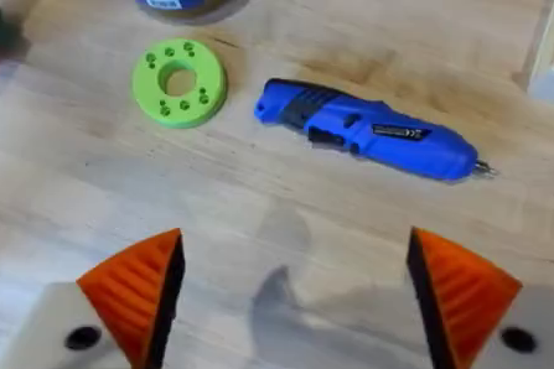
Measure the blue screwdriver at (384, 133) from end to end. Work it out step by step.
Real size ≈ 22.1 cm
Endpoints: (261, 98), (487, 163)
Apparent size = √((487 - 261)² + (163 - 98)²) = 235 px
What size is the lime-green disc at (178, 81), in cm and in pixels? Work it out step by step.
Real size ≈ 9.2 cm
Endpoints: (147, 50), (212, 115)
Apparent size = √((212 - 147)² + (115 - 50)²) = 92 px
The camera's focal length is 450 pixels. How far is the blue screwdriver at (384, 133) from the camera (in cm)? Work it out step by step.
Distance = focal length × real size / apparent size = 450 × 22.1 / 235 = 42.3 cm
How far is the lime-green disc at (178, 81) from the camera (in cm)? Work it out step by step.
Distance = focal length × real size / apparent size = 450 × 9.2 / 92 = 45.0 cm
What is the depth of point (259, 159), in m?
0.44
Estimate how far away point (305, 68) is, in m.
0.46
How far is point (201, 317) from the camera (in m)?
0.42
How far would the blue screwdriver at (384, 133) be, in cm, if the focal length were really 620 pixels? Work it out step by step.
Distance = focal length × real size / apparent size = 620 × 22.1 / 235 = 58.3 cm
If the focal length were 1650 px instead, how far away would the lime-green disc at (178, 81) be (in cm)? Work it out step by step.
Distance = focal length × real size / apparent size = 1650 × 9.2 / 92 = 165.0 cm
